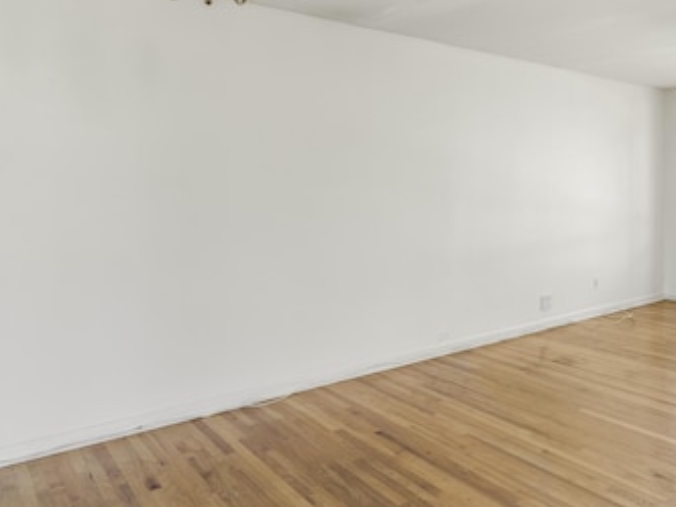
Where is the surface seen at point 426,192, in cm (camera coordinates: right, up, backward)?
(74, 52, -434)

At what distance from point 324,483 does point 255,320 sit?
1.25 meters

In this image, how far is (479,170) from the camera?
467 cm

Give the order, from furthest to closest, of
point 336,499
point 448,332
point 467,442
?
point 448,332 → point 467,442 → point 336,499

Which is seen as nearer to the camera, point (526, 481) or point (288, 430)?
point (526, 481)

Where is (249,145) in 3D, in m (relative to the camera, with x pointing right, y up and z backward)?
(-0.58, 0.72, -3.42)

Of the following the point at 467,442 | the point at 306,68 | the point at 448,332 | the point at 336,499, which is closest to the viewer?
the point at 336,499

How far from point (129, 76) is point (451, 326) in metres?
3.19

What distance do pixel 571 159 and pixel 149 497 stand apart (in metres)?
4.88

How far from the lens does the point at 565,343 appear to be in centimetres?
488

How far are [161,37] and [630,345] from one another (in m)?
4.57

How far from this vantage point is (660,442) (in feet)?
9.79

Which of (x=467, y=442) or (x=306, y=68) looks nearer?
(x=467, y=442)

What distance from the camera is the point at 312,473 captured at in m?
2.73

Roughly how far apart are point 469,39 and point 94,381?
146 inches

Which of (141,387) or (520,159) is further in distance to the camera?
(520,159)

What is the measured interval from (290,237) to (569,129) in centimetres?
345

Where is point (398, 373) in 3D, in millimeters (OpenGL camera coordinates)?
(465, -902, -4142)

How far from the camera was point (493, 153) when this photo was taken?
187 inches

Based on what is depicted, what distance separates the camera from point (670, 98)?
6.37 meters

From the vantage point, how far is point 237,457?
2894mm

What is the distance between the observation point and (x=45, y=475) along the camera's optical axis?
2734 millimetres

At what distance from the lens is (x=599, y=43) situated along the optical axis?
4.33m
